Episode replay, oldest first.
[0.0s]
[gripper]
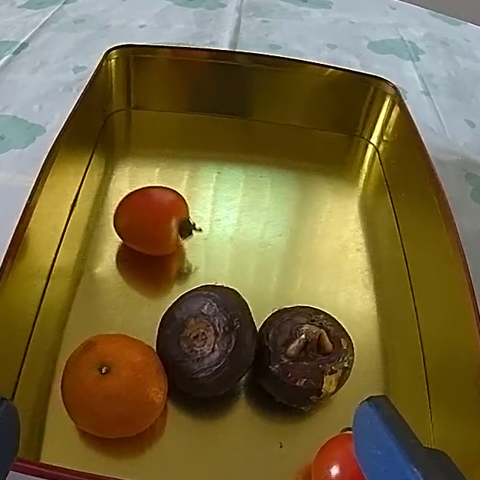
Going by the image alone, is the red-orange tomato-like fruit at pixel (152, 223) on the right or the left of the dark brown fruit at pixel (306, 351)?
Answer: Left
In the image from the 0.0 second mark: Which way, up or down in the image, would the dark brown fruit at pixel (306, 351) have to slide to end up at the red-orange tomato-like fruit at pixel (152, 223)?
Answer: Up
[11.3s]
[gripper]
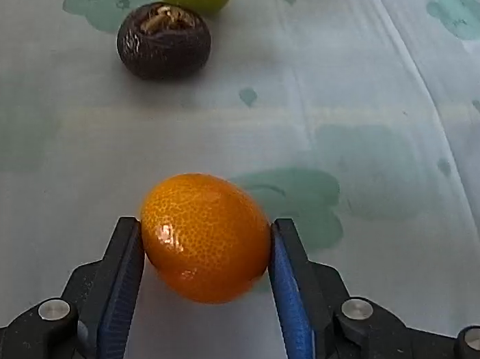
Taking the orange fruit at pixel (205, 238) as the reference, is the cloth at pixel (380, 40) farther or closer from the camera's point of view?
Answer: Farther
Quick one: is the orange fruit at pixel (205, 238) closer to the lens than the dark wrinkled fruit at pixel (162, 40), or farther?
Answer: Closer
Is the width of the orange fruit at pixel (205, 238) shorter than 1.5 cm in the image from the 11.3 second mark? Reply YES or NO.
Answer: NO
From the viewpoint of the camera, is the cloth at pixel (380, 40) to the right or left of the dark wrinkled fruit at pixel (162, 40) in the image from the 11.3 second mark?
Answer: Right
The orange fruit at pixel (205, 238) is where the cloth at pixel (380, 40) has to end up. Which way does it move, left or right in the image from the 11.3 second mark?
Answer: Left
